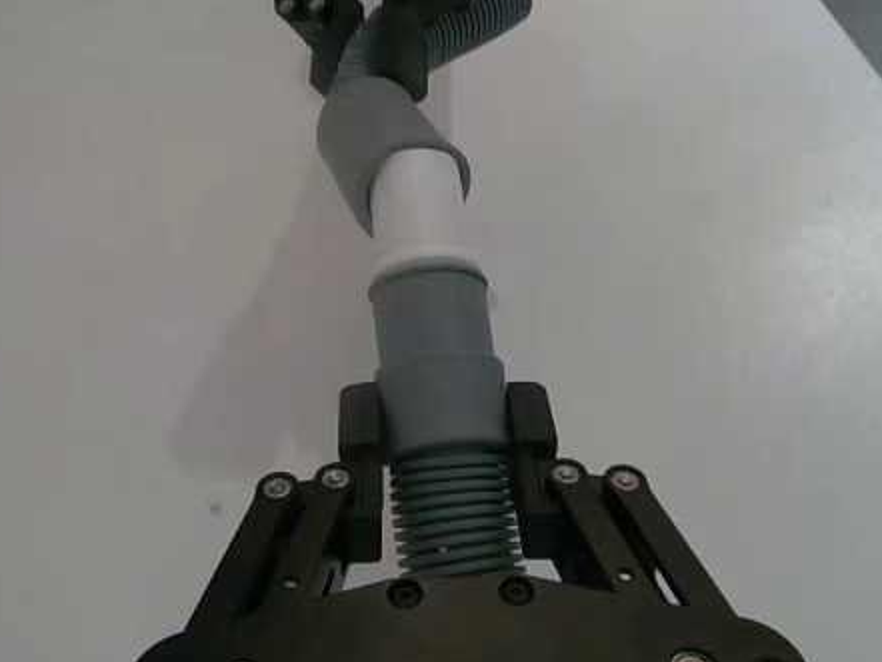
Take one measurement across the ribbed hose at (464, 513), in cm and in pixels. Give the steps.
True size: about 2.4 cm
Edge pixels: (395, 519), (510, 510)
Size in pixels = sqrt((510 - 395)^2 + (519 - 510)^2) = 115 px
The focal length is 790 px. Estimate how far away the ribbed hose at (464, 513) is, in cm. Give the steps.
Distance from the camera = focal length * true size / size in pixels = 790 * 2.4 / 115 = 16.5 cm
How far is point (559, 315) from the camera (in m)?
0.345
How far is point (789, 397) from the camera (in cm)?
30.3
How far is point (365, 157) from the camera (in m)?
0.197
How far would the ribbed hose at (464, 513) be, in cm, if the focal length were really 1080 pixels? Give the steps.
Distance from the camera = focal length * true size / size in pixels = 1080 * 2.4 / 115 = 22.5 cm
